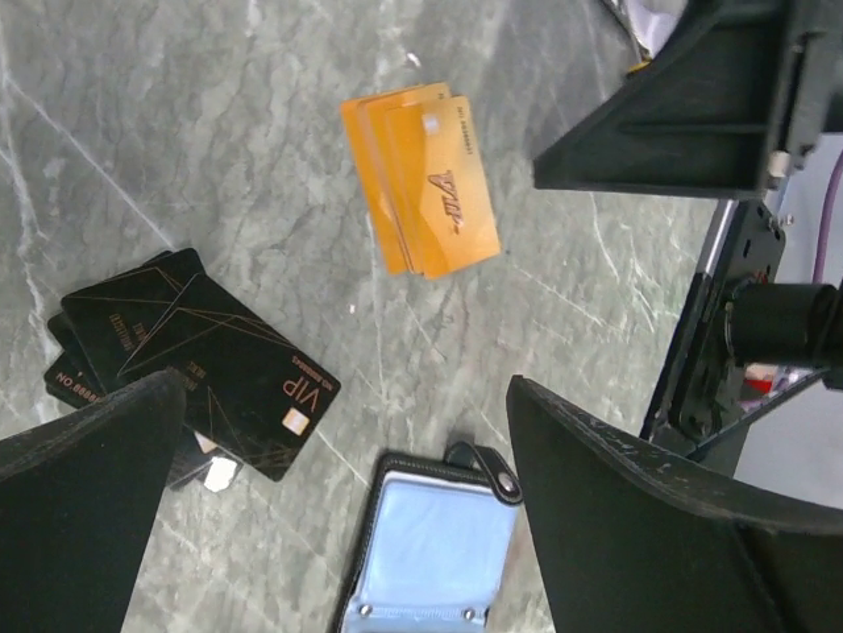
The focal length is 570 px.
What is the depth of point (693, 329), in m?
0.427
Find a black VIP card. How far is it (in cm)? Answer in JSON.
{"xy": [264, 392], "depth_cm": 24.9}
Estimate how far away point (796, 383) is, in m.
0.436
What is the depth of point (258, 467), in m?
0.249
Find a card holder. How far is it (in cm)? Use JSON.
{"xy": [423, 576], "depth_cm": 29.5}
